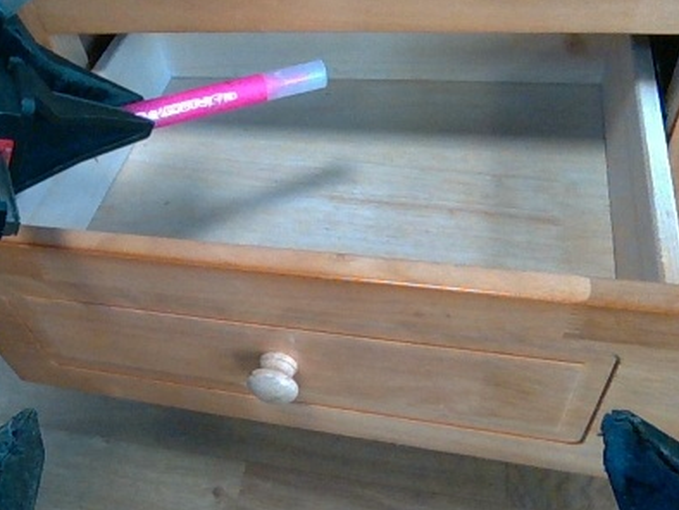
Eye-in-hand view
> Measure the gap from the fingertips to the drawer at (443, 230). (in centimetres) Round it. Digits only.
34
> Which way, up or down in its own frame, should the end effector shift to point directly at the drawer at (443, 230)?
down
